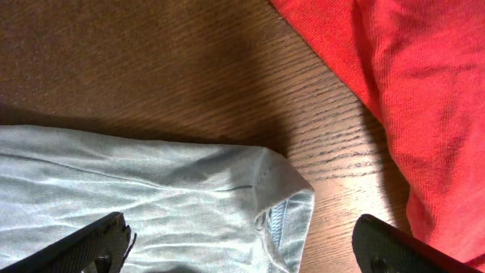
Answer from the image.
[request] The cloth at (213, 200): left or right of the hand?
[reply] left
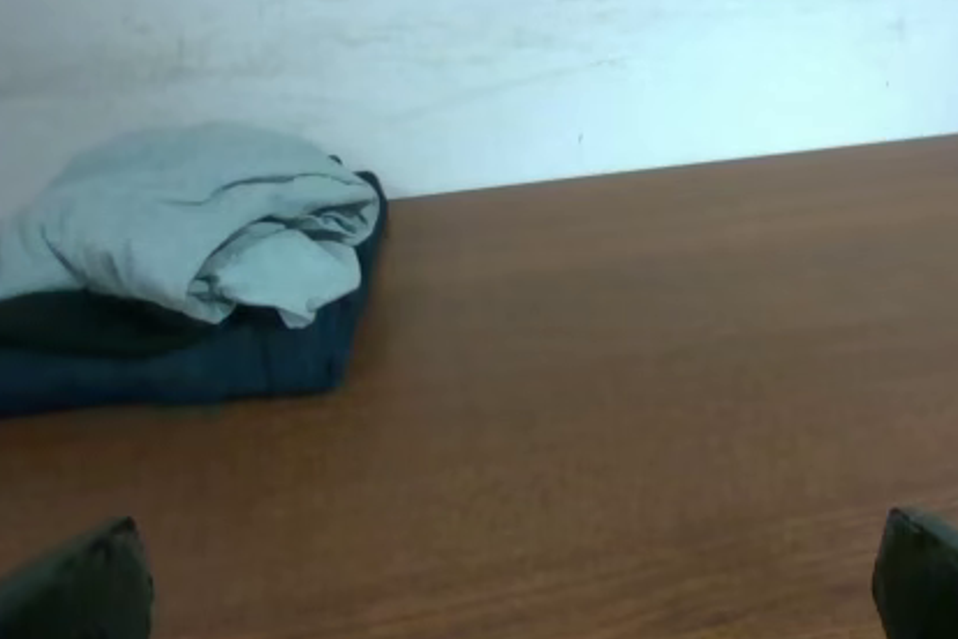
[request] The light garment at (204, 218): left or right of the hand?
[reply] left
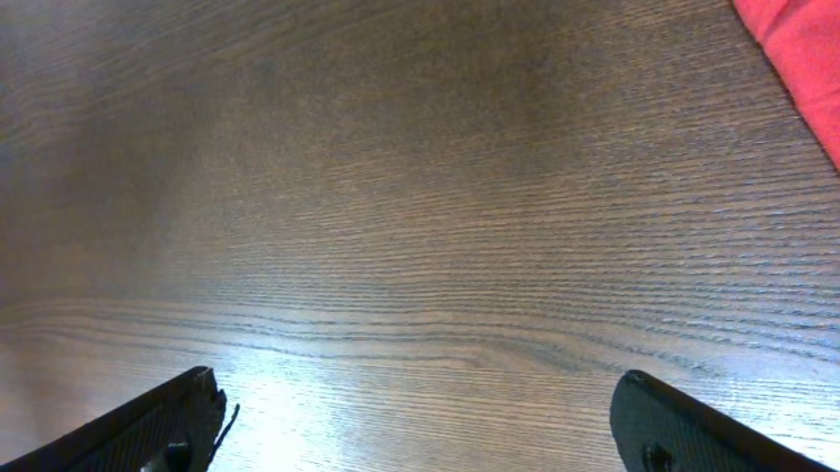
[request] The red garment at (794, 25): left or right of the hand?
[reply] right
